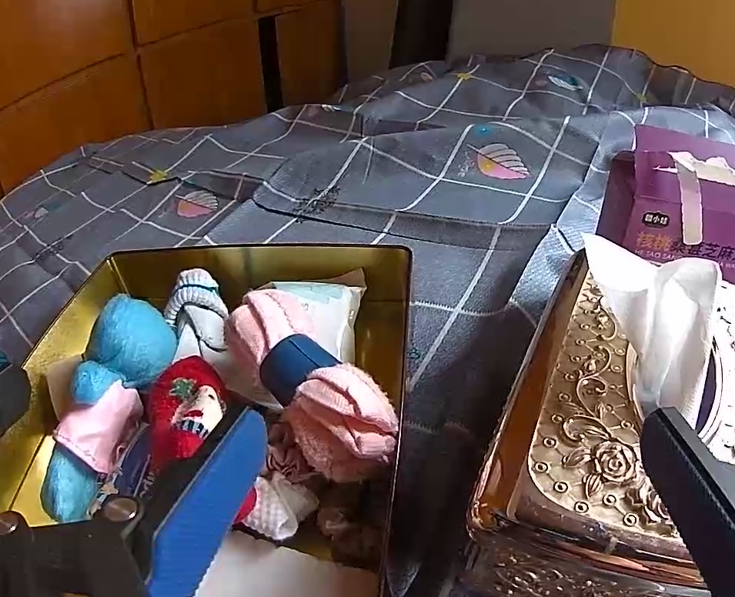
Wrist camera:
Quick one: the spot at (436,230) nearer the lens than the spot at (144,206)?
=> Yes.
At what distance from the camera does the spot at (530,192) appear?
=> 485 mm.
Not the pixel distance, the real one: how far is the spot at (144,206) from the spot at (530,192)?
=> 483 mm.
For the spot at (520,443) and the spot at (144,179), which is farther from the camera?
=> The spot at (144,179).
